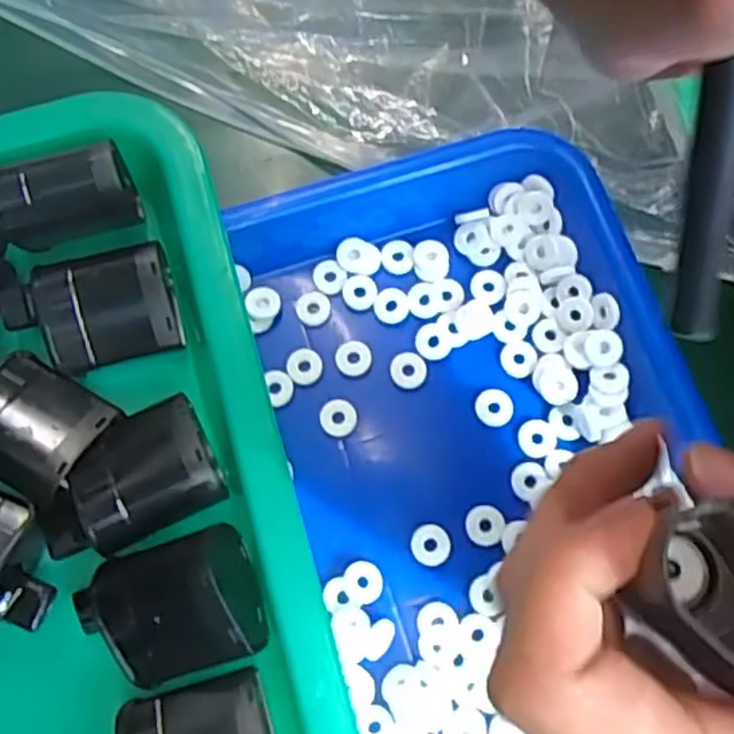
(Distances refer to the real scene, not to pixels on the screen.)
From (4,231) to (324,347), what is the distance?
4.62 inches

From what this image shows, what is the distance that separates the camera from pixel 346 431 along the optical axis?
28.3 cm

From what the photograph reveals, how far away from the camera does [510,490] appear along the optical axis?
0.909ft

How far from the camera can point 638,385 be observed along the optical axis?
0.277m

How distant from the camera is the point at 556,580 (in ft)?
0.447

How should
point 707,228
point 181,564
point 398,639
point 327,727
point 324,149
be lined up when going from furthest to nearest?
point 324,149
point 398,639
point 181,564
point 327,727
point 707,228

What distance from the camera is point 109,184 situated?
9.66 inches

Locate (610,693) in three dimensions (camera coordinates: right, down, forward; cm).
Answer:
(4.0, 5.4, 12.8)

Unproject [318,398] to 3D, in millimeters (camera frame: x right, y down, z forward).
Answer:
(-18, 12, 287)

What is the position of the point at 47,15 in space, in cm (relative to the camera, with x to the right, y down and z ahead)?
(-13.2, -14.5, 31.3)

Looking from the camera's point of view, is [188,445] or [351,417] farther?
[351,417]

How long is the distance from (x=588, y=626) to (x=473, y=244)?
19.1 cm

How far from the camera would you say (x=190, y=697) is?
0.227 meters

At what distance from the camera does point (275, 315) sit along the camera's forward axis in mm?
293

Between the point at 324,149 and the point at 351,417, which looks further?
the point at 324,149

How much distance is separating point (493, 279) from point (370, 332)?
0.053 m

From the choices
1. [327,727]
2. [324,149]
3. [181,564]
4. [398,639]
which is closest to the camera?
[327,727]

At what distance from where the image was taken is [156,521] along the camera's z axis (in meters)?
0.234

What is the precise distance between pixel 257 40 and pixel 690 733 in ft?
0.958

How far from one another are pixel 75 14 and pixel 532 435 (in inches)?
9.85

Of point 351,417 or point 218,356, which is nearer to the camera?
point 218,356

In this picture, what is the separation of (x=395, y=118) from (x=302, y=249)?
0.066 m

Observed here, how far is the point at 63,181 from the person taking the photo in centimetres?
24.1
